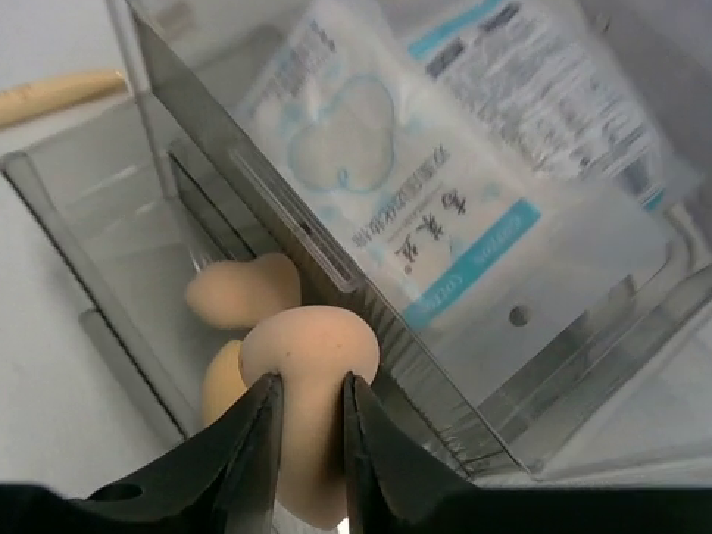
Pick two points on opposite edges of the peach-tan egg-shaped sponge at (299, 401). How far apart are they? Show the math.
Real size ≈ 5.1 cm
Opposite edges: (278, 499), (320, 307)
Size in pixels = sqrt((320 - 278)^2 + (499 - 307)^2) = 197 px
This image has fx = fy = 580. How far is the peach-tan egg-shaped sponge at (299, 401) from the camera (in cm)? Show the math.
Depth = focal length * real size / size in pixels = 580 * 5.1 / 197 = 15.0 cm
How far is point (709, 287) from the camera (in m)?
0.21
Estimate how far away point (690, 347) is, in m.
0.39
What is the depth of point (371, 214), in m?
0.22
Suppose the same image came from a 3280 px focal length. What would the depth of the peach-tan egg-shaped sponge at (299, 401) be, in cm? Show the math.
Depth = focal length * real size / size in pixels = 3280 * 5.1 / 197 = 84.9 cm
